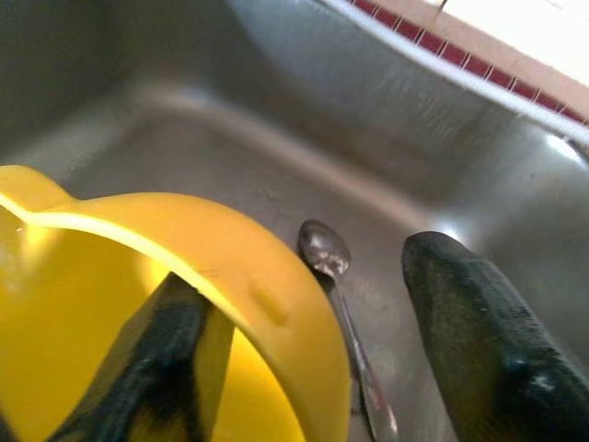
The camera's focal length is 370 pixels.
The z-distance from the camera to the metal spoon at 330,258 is 12.9 in.
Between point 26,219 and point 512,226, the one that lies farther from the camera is point 512,226.
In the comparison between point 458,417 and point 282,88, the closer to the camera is point 458,417.
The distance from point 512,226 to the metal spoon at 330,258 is 5.9 in.
